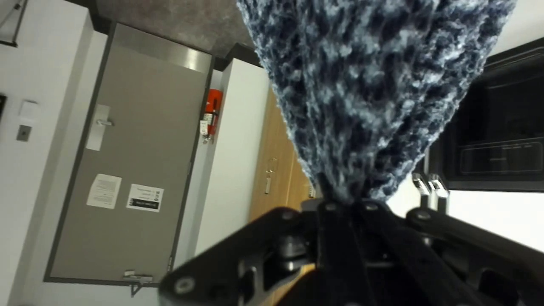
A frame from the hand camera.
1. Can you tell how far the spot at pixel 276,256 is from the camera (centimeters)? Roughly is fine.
12 cm.
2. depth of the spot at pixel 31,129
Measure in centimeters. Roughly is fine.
238 cm.
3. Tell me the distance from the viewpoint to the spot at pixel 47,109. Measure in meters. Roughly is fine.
2.44 m.
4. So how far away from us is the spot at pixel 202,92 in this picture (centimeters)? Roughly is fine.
317 cm.
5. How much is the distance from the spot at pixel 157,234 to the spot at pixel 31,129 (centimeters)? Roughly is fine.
131 cm.
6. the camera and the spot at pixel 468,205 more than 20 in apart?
Yes.
